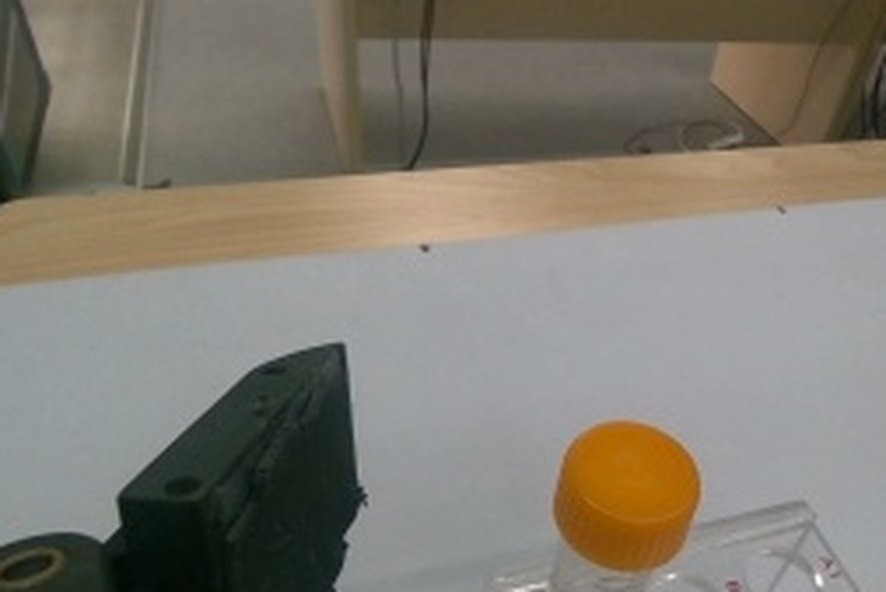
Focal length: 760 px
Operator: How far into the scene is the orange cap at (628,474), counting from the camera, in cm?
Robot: approximately 11.1 cm
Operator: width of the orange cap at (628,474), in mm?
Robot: approximately 19 mm
